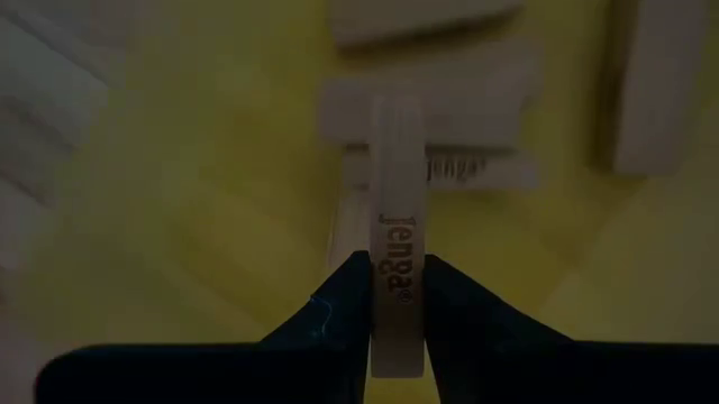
Measured from the fingertips, the wooden Jenga block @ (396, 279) is 11 millimetres away.
